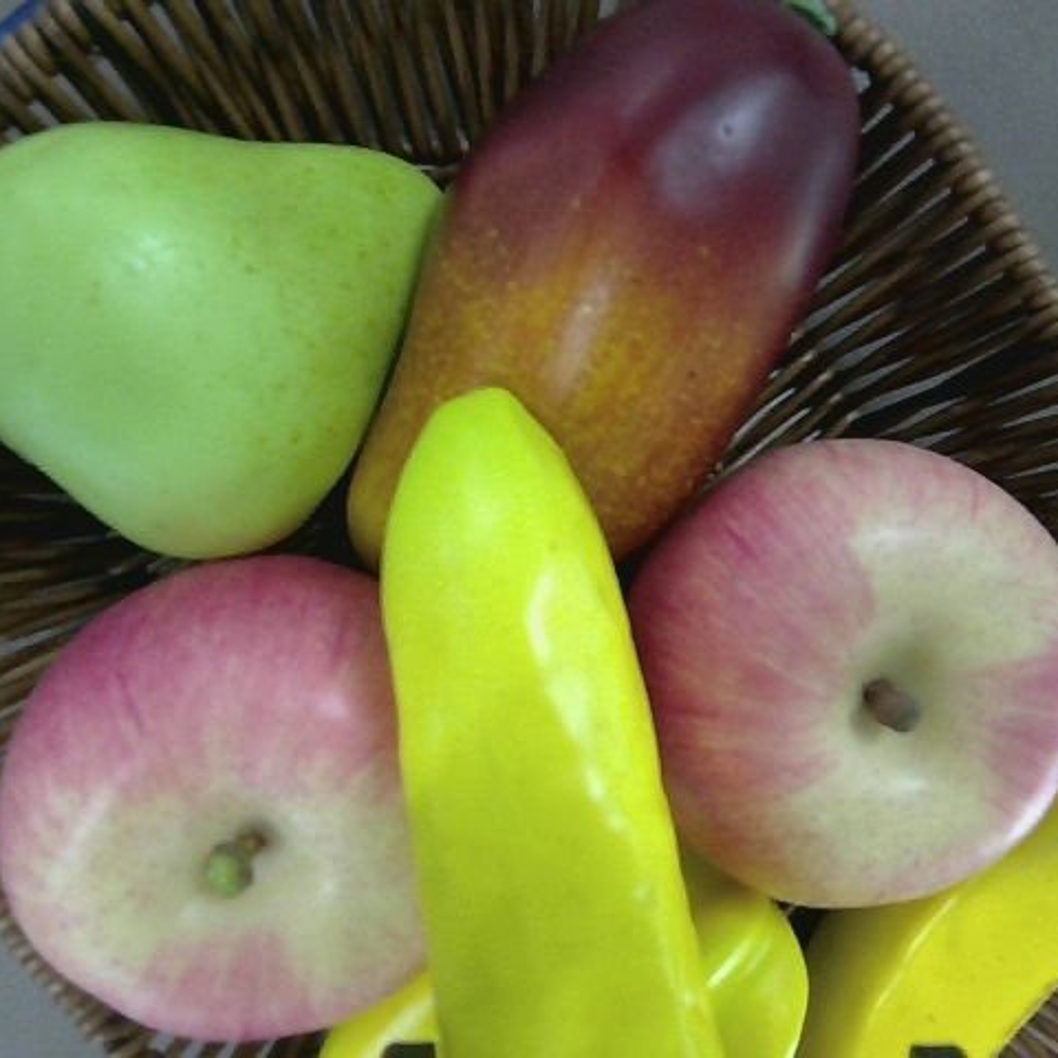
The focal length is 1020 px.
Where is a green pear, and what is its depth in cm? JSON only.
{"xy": [166, 309], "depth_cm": 14.8}
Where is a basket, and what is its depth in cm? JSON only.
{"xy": [940, 340], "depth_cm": 20.6}
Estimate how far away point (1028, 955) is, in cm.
17.9
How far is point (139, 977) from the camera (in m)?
0.155
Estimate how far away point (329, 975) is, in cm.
15.7
